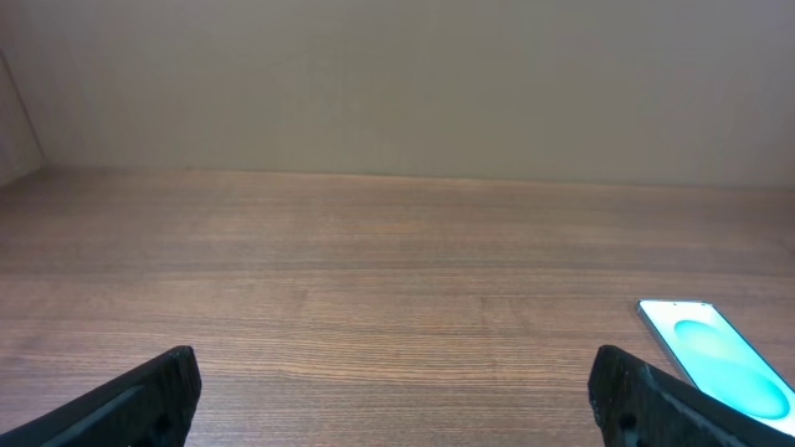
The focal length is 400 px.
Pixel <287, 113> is nine centimetres above the table.
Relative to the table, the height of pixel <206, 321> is zero centimetres.
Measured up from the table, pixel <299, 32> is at twenty centimetres.
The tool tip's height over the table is seventeen centimetres.
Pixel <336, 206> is zero centimetres above the table.
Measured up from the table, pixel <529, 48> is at nineteen centimetres.
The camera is twenty-five centimetres above the table.
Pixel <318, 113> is nine centimetres above the table.
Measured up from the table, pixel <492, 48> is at nineteen centimetres.
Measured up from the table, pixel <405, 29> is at twenty-one centimetres.
